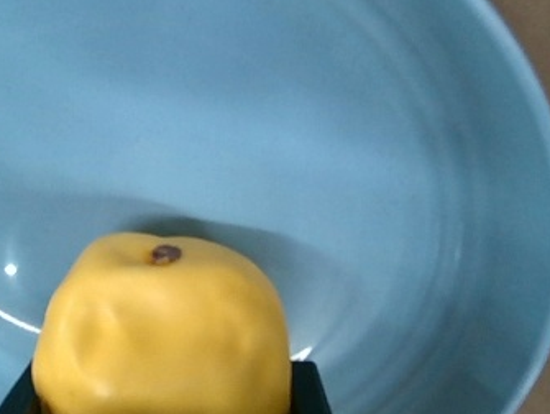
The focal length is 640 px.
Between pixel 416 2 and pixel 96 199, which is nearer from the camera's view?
pixel 416 2

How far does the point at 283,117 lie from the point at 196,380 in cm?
5.8

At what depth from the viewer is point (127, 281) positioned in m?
0.128

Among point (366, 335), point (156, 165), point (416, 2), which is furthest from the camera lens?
point (366, 335)

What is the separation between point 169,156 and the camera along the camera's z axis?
14.7cm

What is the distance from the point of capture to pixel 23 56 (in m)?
0.132

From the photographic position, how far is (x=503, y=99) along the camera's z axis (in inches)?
4.90

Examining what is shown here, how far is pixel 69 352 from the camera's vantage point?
125 mm

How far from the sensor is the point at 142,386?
0.124 metres

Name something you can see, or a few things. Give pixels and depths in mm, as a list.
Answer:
- yellow potato [163, 395]: 125 mm
- blue plate [184, 9]: 128 mm

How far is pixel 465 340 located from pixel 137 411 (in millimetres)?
81

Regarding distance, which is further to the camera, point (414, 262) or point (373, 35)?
point (414, 262)

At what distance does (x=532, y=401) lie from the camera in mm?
189

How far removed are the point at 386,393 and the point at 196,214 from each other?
6.9cm

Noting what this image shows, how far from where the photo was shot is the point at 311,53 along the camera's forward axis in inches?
5.23

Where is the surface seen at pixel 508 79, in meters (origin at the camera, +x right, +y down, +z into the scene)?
(0.043, -0.024, 0.120)

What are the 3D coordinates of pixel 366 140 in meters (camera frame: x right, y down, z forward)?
(0.020, -0.015, 0.143)
